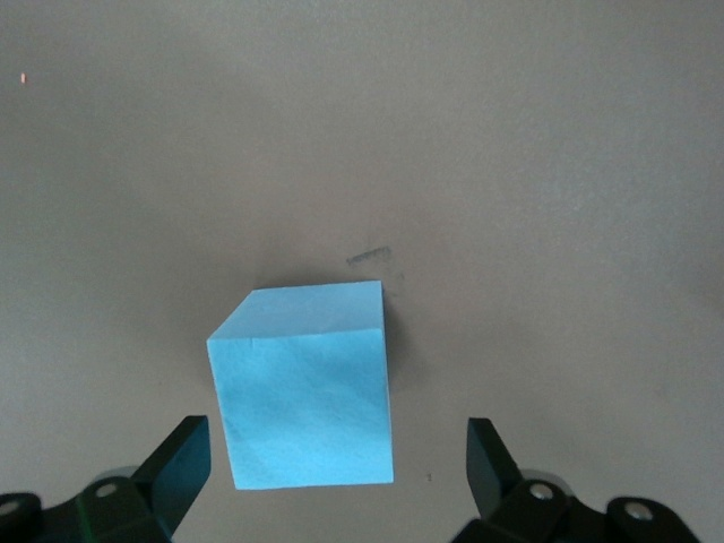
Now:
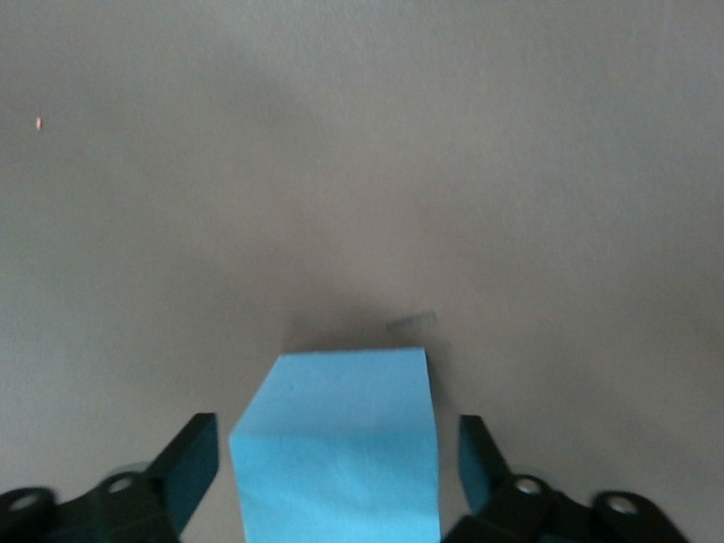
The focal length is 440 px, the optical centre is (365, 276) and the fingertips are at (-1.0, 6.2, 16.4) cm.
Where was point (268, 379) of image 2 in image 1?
[242, 304]
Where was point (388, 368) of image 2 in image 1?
[347, 294]
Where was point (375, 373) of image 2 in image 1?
[334, 297]
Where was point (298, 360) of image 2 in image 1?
[268, 292]
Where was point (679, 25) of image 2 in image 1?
out of view
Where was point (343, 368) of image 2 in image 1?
[307, 295]
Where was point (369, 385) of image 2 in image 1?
[329, 305]
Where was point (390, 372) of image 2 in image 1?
[349, 297]
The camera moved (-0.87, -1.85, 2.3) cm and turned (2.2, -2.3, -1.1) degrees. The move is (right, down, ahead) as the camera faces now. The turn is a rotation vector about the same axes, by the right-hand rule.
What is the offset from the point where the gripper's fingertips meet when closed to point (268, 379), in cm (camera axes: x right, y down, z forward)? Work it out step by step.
Same point in image 1: (242, 304)
Lens distortion: small
Corrected for the turn = (242, 304) rotated by (-2.2, 2.3, 1.1) degrees = (260, 318)
Disparity in y = 318 - 379 = -61 px
Pixels from centre = 318 - 276 = 42 px
Depth = (focal length * move down - pixels from centre * move ahead) / disparity = (440 * (-1.85) - 42 * 2.3) / (-61) = (-814 - 96.6) / (-61) = -910.6 / (-61) = 14.9 cm
Right of the camera = (x - centre x) * depth / focal length = (268 - 365) * 14.9 / 440 = -3.3 cm
Down from the camera = (y - centre y) * depth / focal length = (379 - 276) * 14.9 / 440 = 3.5 cm
From the fingertips = (right, down, depth) - fingertips = (-3.3, 3.5, 14.9) - (-1.0, 6.2, 16.4) = (-2.3, -2.7, -1.5) cm
Between the fingers? no
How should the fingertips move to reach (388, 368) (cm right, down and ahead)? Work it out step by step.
Same point in image 1: (347, 294)
Lens distortion: small
Corrected for the turn = (347, 294) rotated by (-2.2, 2.3, 1.1) degrees = (364, 311)
Disparity in y = 311 - 368 = -57 px
Pixels from centre = 311 - 276 = 35 px
Depth = (focal length * move down - pixels from centre * move ahead) / disparity = (440 * (-1.85) - 35 * 2.3) / (-57) = (-814 - 80.5) / (-57) = -894.5 / (-57) = 15.7 cm
Right of the camera = (x - centre x) * depth / focal length = (388 - 365) * 15.7 / 440 = 0.8 cm
Down from the camera = (y - centre y) * depth / focal length = (368 - 276) * 15.7 / 440 = 3.3 cm
From the fingertips = (right, down, depth) - fingertips = (0.8, 3.3, 15.7) - (-1.0, 6.2, 16.4) = (1.8, -2.9, -0.7) cm
Between the fingers? no
